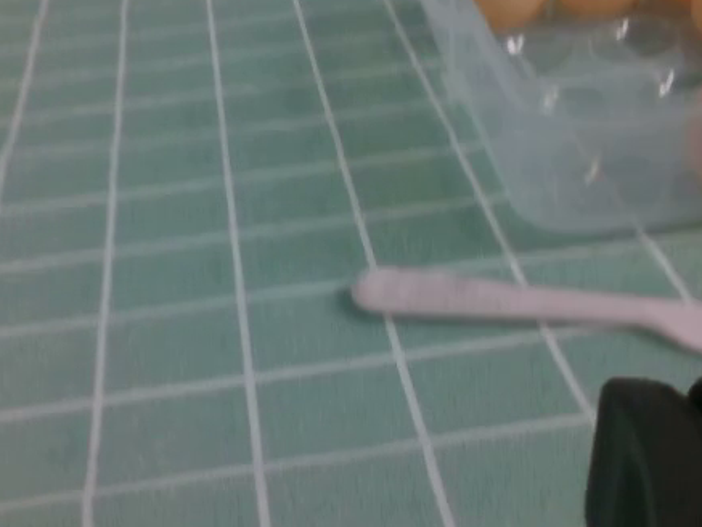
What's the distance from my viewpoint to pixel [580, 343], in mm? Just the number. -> 370
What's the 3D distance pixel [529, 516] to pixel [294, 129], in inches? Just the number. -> 11.0
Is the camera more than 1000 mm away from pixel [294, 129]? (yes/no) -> No
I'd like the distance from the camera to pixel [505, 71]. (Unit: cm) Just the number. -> 40.4
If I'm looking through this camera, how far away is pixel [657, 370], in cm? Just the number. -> 35.5
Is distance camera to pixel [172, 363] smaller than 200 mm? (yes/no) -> No
